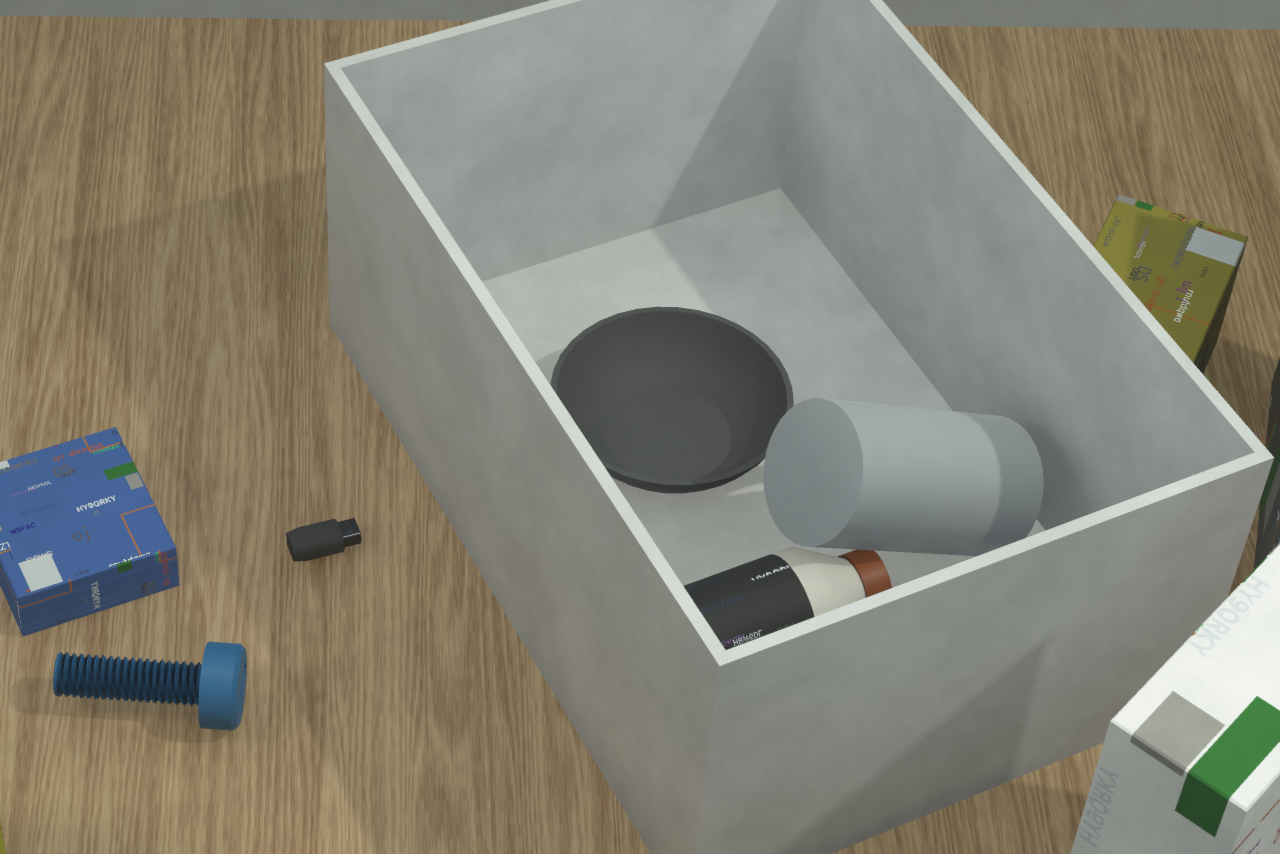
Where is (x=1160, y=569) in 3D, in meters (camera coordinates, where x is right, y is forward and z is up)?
(0.218, 1.228, -0.060)

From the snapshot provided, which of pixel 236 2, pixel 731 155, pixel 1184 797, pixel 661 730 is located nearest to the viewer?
pixel 1184 797

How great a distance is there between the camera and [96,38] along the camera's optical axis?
1596 millimetres

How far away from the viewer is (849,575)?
1.313 m

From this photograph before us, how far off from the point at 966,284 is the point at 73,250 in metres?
0.452

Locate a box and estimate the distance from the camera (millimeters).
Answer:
(79, 533), 1323 millimeters

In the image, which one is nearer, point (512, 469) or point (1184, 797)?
point (1184, 797)

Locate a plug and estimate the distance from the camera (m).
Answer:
(322, 539), 1.352 m

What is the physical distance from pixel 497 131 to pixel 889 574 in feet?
0.931

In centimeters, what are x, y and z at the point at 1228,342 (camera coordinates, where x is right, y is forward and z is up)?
(29.9, 149.2, 4.3)

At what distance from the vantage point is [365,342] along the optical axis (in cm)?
141.3

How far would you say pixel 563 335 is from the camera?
57.55 inches

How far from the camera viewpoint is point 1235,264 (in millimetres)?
1422

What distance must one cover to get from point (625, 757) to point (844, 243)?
0.356m

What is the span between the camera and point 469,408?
1.298m

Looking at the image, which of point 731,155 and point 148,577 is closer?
point 148,577

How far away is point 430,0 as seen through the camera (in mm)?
2892

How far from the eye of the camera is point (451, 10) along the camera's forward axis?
288.3 cm

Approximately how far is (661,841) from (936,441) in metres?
0.217
